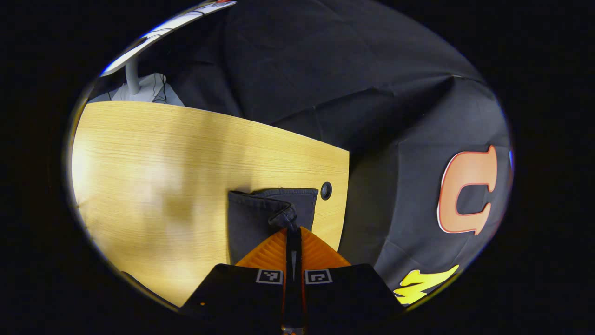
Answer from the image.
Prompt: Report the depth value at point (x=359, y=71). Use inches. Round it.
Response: About 16 inches from the camera.

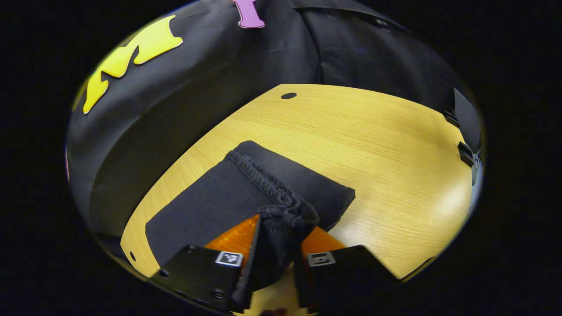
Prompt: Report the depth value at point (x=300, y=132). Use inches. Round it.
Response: About 10 inches from the camera.

